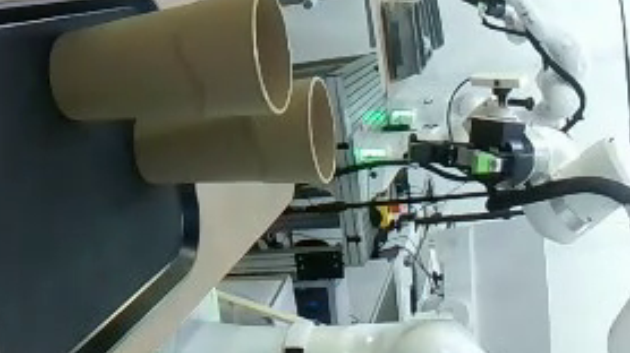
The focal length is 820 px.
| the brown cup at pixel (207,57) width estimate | 7.3 centimeters. |
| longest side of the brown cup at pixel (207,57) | 16.9 centimeters. |
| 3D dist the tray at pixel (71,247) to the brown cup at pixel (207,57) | 17.4 centimeters. |
